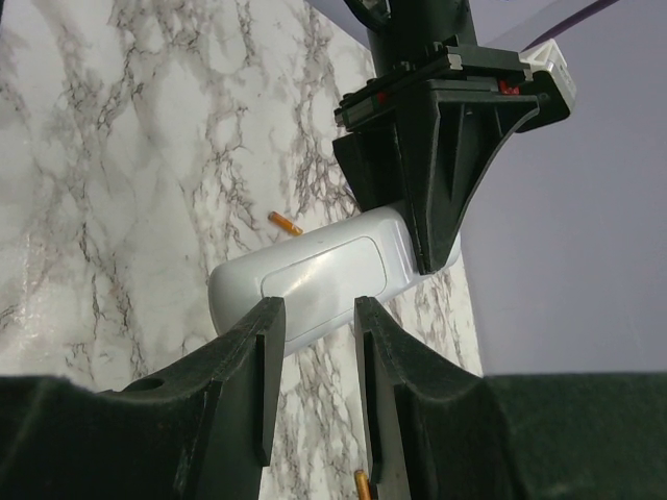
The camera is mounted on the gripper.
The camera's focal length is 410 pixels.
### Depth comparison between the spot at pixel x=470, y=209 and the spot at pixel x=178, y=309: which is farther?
the spot at pixel x=470, y=209

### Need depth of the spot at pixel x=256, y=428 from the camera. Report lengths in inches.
3.8 inches

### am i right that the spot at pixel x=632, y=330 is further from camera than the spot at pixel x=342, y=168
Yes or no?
yes

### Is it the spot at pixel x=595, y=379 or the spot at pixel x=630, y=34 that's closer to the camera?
the spot at pixel x=595, y=379

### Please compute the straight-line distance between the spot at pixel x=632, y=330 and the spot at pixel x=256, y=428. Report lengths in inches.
26.5 inches

